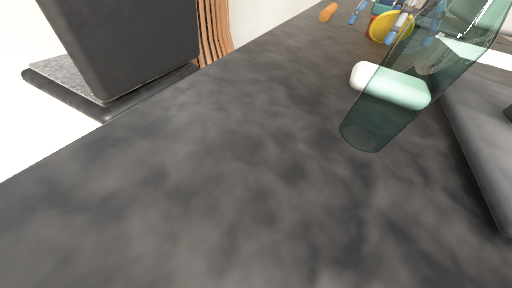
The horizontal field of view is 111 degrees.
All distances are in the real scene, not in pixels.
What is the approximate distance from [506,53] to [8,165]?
2.506m

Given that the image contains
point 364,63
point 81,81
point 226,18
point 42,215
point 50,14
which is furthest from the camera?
point 226,18

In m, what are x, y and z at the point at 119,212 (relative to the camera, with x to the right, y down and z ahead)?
(-0.105, 0.053, 0.139)

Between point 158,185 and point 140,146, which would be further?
point 140,146

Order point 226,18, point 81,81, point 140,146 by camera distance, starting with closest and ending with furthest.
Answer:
point 140,146 → point 81,81 → point 226,18

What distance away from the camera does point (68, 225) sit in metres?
0.128

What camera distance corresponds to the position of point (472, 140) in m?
0.237

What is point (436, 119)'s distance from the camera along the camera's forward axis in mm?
303

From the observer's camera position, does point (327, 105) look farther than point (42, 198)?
Yes

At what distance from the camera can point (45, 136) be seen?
117.4cm

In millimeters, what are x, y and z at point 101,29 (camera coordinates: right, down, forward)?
(-434, -322, 504)

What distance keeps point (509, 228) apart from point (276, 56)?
0.385 m

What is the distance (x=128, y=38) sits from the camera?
576 millimetres

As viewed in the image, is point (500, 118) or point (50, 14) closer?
point (500, 118)

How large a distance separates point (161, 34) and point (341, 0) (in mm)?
1002

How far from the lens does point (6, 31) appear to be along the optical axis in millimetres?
1938

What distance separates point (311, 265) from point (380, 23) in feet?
2.085

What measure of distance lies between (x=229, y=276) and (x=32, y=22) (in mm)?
3696

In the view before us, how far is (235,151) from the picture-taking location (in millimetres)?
194

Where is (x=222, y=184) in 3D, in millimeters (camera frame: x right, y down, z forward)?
(-31, 38, 167)

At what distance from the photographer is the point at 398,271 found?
140 millimetres

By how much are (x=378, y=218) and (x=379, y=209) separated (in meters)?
0.010

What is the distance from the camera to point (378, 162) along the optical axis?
0.708 feet
